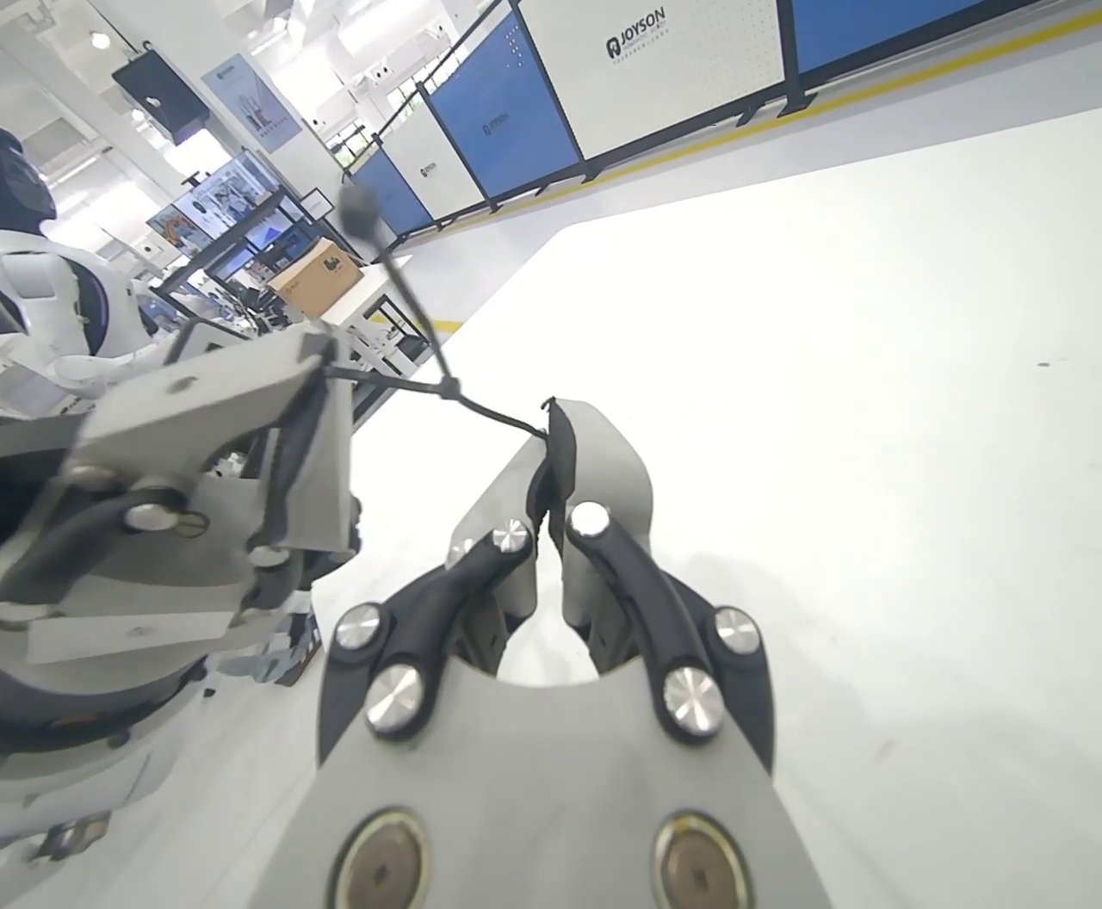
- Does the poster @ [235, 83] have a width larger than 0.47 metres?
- No.
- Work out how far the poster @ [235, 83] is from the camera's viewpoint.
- Around 2.59 metres.
